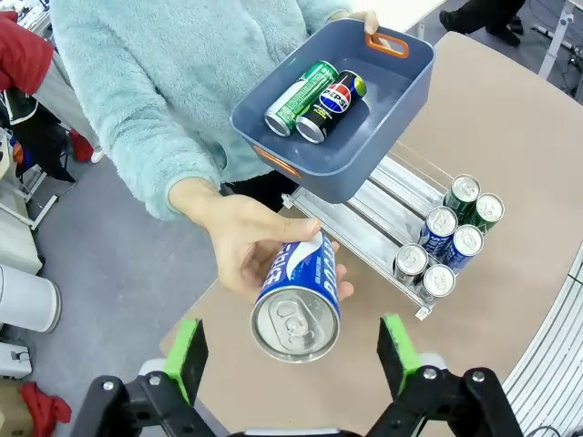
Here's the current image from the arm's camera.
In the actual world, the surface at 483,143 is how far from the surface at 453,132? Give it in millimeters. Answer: 77 millimeters
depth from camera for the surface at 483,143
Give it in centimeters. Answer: 66.2 centimeters
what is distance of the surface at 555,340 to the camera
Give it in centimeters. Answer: 57.9 centimeters
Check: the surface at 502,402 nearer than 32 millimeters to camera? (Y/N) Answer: N
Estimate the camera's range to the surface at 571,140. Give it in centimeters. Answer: 60.5 centimeters
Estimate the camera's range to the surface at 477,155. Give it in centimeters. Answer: 65.6 centimeters
